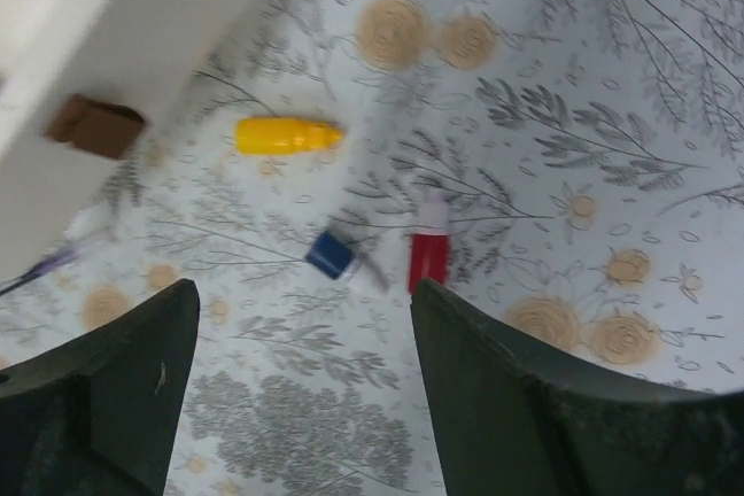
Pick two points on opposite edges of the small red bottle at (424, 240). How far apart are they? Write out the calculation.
True span ≈ 1.9 cm
Opposite edges: (412, 239), (449, 243)
Apparent span = √((449 − 412)² + (243 − 239)²) = 37 px
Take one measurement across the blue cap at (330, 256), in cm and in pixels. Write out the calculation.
True span ≈ 2.2 cm
Opposite edges: (314, 244), (346, 268)
Apparent span = √((346 − 314)² + (268 − 244)²) = 40 px
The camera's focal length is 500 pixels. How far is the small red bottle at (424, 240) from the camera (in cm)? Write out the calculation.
Depth = focal length × true span / apparent span = 500 × 1.9 / 37 = 25.7 cm
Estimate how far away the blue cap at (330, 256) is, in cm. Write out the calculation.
Depth = focal length × true span / apparent span = 500 × 2.2 / 40 = 27.5 cm
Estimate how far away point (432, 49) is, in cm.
26.4
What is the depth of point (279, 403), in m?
0.323
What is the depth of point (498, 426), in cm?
8.1
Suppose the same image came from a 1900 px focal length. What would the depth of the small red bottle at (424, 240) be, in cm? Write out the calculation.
Depth = focal length × true span / apparent span = 1900 × 1.9 / 37 = 97.6 cm
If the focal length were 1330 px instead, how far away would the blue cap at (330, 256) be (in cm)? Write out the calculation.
Depth = focal length × true span / apparent span = 1330 × 2.2 / 40 = 73.2 cm
